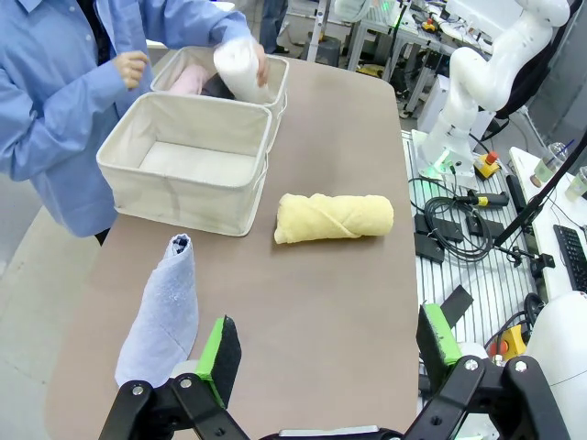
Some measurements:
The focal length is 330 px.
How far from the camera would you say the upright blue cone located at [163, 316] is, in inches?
16.0 inches
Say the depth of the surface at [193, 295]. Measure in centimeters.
45.1 centimeters
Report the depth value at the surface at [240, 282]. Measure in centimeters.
55.5 centimeters
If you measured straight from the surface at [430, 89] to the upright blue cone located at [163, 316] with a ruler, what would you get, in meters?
2.616 meters
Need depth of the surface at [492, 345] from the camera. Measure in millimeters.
668 millimeters
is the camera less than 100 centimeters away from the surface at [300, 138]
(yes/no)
yes
